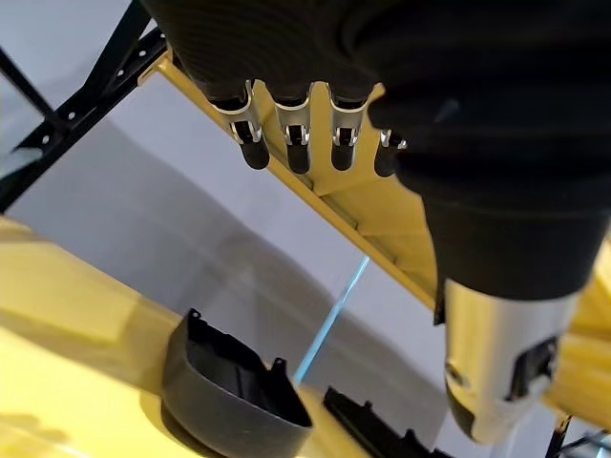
what depth is the spot at 474,404 at
In m, please. -> Approximately 0.077 m.
I want the one farther from the camera, the spot at 159,15 or the spot at 256,308. -> The spot at 256,308 is more distant.
depth from camera for the spot at 482,402
In m, please. -> It's roughly 0.075 m from the lens.
Find the distance between the spot at 317,44 and the camera. In m, please. -> Maybe 0.066 m.
Distance, the spot at 256,308 to the spot at 429,210 in m? -> The distance is about 0.869 m.
Estimate the distance between the camera and the spot at 429,210. In m, please. -> 0.063 m or so.
Determine whether the spot at 204,45 is positioned at a distance of less than 0.2 m from the camera. -> Yes.
